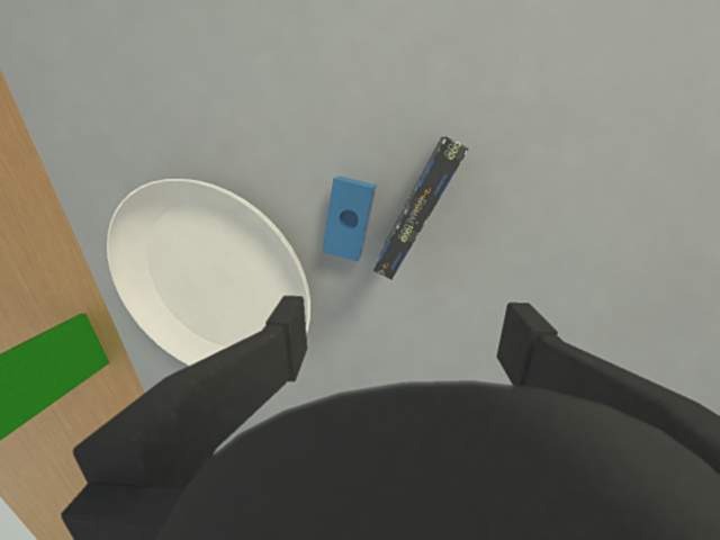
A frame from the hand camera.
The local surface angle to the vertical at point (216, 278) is 90°.
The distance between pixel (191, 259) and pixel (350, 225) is 176 millimeters.
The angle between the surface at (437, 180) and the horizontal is 0°.
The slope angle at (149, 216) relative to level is 28°.
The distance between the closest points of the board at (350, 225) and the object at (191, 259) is 22 millimeters.
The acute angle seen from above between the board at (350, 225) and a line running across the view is 79°.
